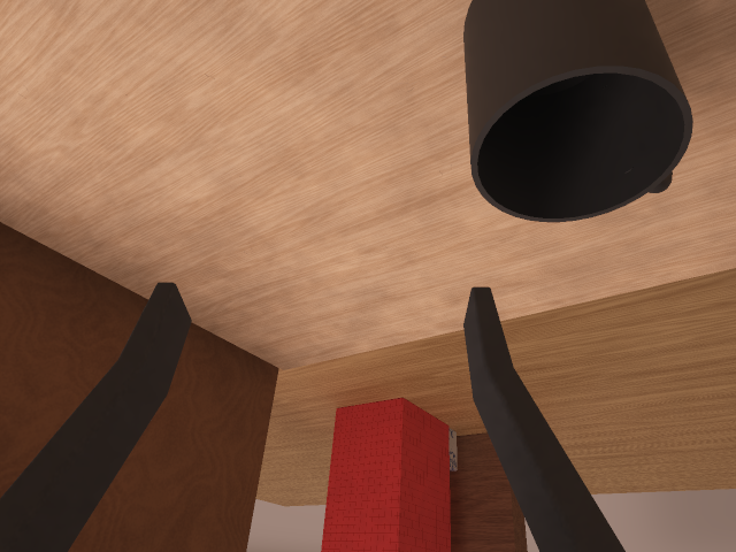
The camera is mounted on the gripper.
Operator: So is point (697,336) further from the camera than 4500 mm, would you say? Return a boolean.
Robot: false
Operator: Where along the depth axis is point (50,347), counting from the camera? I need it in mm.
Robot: Point (50,347) sits 495 mm from the camera.
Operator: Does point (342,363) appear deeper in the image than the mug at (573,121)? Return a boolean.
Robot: true
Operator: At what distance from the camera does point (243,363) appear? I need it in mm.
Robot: The depth of point (243,363) is 695 mm.
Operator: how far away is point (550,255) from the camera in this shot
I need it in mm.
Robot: The camera sees point (550,255) at a depth of 451 mm.
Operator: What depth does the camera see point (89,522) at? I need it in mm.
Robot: Seen from the camera, point (89,522) lies at a depth of 483 mm.
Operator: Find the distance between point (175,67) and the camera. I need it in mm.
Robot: Along the camera's viewing axis, point (175,67) is 315 mm out.
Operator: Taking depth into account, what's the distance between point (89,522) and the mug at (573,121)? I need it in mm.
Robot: Straight-line distance, point (89,522) to the mug at (573,121): 540 mm.
